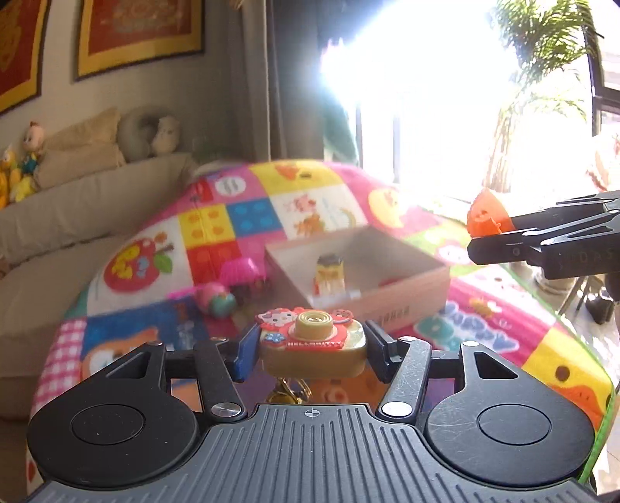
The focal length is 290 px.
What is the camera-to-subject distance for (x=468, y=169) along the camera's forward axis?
1990mm

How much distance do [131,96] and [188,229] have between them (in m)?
1.101

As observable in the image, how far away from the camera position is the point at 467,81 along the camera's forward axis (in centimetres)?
161.7

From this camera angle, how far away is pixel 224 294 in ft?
1.287

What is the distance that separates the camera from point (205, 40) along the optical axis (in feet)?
3.588

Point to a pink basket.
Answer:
(238, 271)

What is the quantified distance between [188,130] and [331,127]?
2.597 feet

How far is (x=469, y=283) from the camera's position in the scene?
438 millimetres

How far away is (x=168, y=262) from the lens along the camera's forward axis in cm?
46.5

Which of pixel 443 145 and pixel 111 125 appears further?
pixel 443 145

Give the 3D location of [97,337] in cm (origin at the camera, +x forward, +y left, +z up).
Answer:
(32.8, 31.5, -12.1)

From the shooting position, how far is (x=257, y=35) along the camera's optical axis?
0.764 m

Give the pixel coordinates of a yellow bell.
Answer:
(288,391)

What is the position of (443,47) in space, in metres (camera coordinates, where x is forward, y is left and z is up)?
(1.630, -1.024, 1.604)

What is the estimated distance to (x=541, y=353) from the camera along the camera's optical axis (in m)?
0.258

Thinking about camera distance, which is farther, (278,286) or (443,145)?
(443,145)

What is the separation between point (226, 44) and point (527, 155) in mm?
1877

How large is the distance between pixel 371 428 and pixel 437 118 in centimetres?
264.6

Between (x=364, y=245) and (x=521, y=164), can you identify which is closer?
(x=364, y=245)
